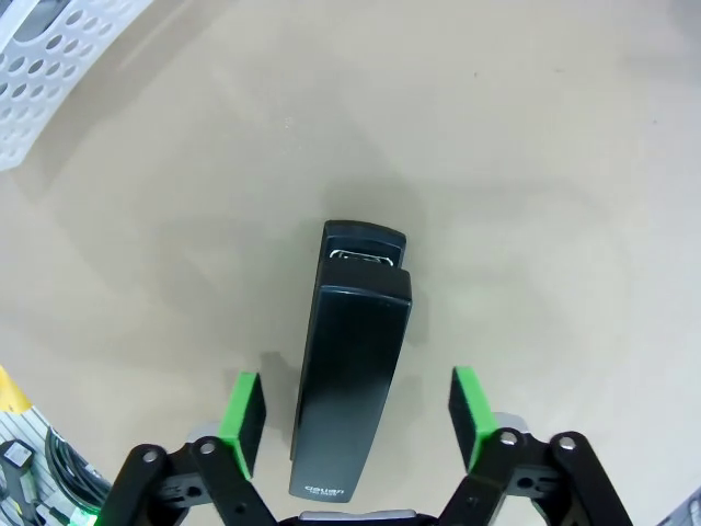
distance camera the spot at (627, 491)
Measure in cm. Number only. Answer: 20.9
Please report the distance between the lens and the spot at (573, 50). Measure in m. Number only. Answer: 0.136
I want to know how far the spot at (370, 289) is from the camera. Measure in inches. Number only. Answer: 4.3
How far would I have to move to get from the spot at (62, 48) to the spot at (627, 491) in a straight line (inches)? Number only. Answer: 16.3
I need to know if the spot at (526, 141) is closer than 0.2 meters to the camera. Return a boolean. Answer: true
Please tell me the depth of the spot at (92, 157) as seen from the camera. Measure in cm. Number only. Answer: 14.6
